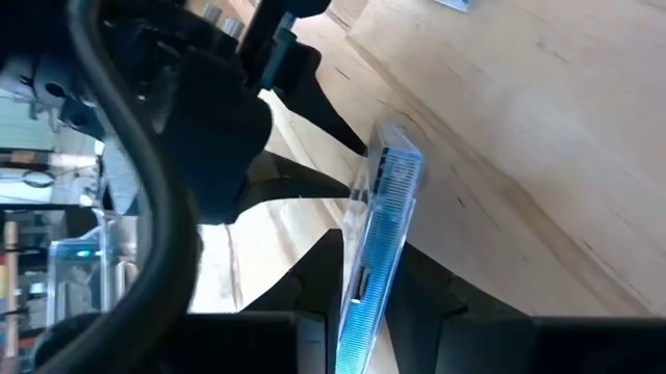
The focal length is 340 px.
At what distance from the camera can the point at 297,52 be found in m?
0.161

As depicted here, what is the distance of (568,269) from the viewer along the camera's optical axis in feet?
0.442

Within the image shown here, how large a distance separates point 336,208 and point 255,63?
10.6 cm

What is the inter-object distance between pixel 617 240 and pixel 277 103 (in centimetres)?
23.6

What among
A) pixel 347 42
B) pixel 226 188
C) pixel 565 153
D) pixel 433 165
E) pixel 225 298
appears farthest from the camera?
pixel 225 298

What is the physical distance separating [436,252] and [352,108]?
0.107 metres

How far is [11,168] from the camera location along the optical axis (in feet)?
11.015

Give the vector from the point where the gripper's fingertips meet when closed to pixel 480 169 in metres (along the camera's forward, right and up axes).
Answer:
(0.052, 0.060, 0.029)

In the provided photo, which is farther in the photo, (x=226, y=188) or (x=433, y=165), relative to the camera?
(x=433, y=165)

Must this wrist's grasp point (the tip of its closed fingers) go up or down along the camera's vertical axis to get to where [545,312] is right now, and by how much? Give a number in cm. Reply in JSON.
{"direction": "down", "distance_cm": 3.2}

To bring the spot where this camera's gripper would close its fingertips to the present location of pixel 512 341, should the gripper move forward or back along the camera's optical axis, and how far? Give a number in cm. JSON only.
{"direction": "back", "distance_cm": 6.9}

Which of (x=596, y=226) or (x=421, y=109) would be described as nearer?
(x=596, y=226)

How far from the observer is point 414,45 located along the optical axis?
19.1cm

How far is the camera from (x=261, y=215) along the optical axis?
0.940 feet

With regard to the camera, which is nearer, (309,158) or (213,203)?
(213,203)

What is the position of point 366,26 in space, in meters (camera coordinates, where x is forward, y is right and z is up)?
(0.216, 0.020, 0.105)

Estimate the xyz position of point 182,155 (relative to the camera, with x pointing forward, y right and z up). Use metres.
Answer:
(0.101, -0.046, 0.010)

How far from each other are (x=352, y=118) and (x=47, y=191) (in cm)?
431.7

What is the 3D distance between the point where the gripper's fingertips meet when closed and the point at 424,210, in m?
0.081

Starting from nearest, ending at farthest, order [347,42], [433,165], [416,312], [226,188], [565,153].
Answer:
[416,312] → [226,188] → [565,153] → [433,165] → [347,42]

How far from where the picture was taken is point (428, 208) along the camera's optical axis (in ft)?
0.590

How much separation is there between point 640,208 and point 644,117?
3.3 cm

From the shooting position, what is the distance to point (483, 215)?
0.160 m

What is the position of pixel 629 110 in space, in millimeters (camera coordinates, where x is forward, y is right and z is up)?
(124, 110, 30)

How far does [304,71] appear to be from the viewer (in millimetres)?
159

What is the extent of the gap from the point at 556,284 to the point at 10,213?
4.078 m

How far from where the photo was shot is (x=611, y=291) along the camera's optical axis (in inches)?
4.94
